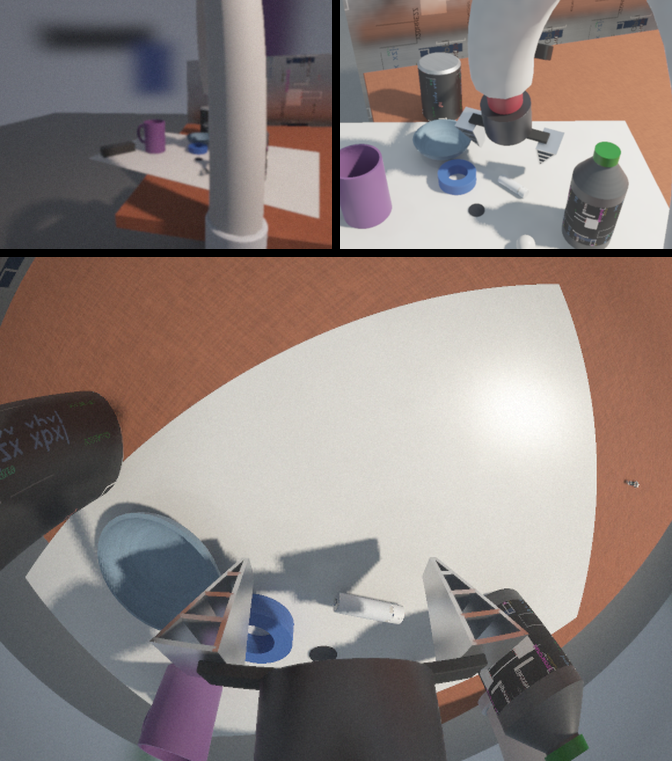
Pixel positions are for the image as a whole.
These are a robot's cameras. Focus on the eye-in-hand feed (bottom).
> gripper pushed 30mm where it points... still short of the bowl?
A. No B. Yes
A
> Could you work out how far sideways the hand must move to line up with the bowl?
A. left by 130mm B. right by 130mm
A
